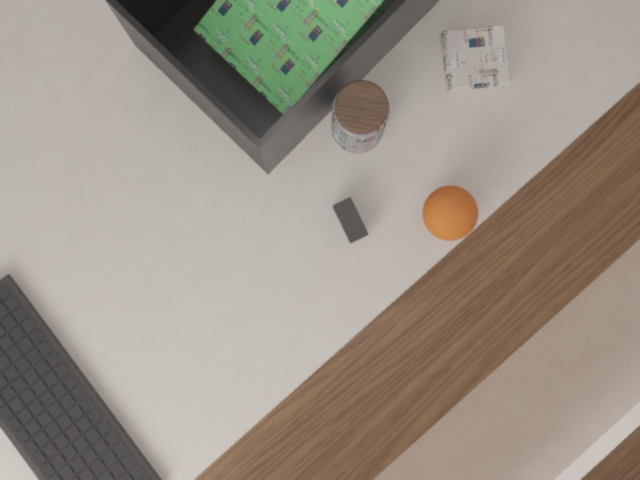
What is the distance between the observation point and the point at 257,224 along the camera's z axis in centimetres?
145.6

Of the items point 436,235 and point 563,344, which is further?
point 563,344

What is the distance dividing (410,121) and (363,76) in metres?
0.090

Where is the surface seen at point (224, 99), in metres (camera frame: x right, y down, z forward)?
(-0.133, -0.195, 1.466)

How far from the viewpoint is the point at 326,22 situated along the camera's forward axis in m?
1.350

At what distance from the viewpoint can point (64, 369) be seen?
1423 millimetres

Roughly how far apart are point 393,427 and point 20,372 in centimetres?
98.4

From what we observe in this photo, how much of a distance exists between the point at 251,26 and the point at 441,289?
3.271 ft

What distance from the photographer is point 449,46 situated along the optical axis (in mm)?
1446

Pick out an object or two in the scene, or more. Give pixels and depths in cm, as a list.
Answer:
- block (350, 220): 142.8 cm

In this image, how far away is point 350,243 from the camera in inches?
57.04

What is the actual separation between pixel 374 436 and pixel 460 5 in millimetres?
1040

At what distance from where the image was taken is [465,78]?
1443 millimetres

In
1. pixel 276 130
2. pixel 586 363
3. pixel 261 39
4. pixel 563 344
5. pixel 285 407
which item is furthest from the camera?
pixel 285 407

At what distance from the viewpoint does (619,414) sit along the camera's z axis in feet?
4.159

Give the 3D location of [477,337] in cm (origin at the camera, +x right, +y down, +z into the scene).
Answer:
(33.2, 20.5, 222.2)

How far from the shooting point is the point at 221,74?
57.82 inches

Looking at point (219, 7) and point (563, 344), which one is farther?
point (563, 344)
